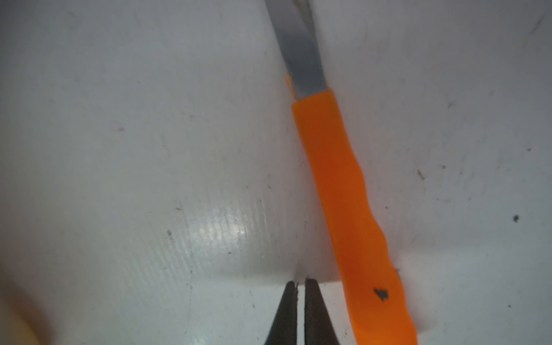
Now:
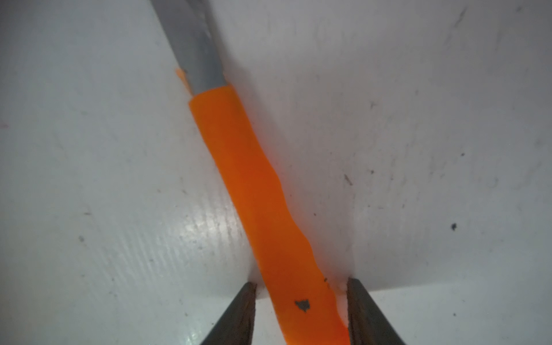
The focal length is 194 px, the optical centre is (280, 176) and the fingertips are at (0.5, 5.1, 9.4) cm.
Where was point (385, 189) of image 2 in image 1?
[453, 183]
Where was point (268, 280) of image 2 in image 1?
[346, 270]
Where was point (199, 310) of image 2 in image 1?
[266, 302]
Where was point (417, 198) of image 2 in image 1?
[482, 191]
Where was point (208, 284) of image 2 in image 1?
[279, 276]
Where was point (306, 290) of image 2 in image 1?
[384, 280]
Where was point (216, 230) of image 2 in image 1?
[293, 224]
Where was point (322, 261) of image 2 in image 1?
[388, 252]
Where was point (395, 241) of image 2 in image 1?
[459, 232]
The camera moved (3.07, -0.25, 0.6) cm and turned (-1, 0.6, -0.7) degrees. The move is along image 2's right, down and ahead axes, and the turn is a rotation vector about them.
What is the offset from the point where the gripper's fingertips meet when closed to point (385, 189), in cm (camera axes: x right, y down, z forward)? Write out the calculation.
Match in image 1: (453, 183)
Lens distortion: small
Without the rotation = (453, 183) rotated by (1, -0.6, 0.7) degrees = (449, 182)
Parallax in x = 449 - 385 = 64 px
Pixels from centre = 449 - 280 = 169 px
Depth = (focal length * move right - pixels from centre * move ahead) / parallax = (194 * 3.07 - 169 * 0.6) / 64 = (595.58 - 101.4) / 64 = 494.18 / 64 = 7.7 cm
Right of the camera = (x - centre x) * depth / focal length = (385 - 280) * 7.7 / 194 = 4.2 cm
Down from the camera = (y - centre y) * depth / focal length = (189 - 176) * 7.7 / 194 = 0.5 cm
From the fingertips = (right, down, depth) - fingertips = (4.2, 0.5, 7.7) - (0.5, 5.1, 9.4) = (3.7, -4.6, -1.7) cm
Between the fingers? no
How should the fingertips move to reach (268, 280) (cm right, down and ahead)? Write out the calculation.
Match in image 1: (346, 270)
Lens distortion: small
Without the rotation = (346, 270) rotated by (1, -0.6, 0.7) degrees = (342, 266)
Parallax in x = 342 - 268 = 74 px
Pixels from centre = 342 - 280 = 62 px
Depth = (focal length * move right - pixels from centre * move ahead) / parallax = (194 * 3.07 - 62 * 0.6) / 74 = (595.58 - 37.2) / 74 = 558.38 / 74 = 7.5 cm
Right of the camera: about -0.5 cm
Down from the camera: about 3.8 cm
From the fingertips = (right, down, depth) - fingertips = (-0.5, 3.8, 7.5) - (0.5, 5.1, 9.4) = (-1.0, -1.3, -1.9) cm
Between the fingers? no
